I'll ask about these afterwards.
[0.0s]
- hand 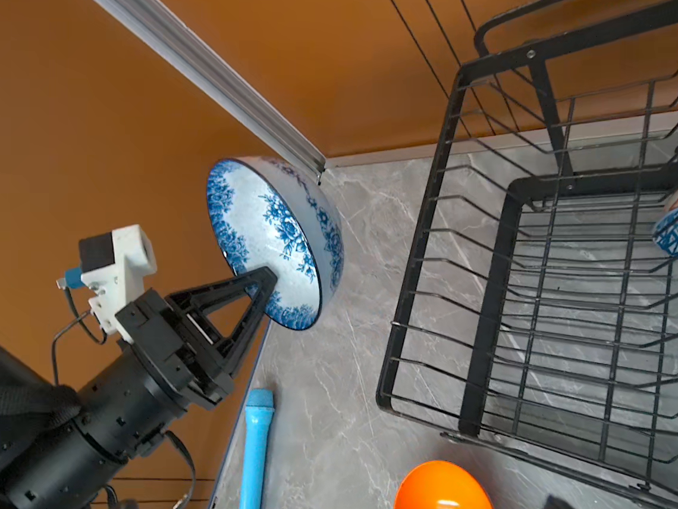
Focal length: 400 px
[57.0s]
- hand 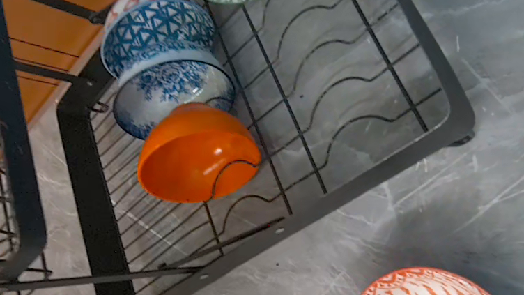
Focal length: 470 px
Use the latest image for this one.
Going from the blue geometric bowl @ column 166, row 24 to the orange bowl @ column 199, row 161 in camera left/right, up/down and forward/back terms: 30 mm right, 117 mm down and 11 mm forward.
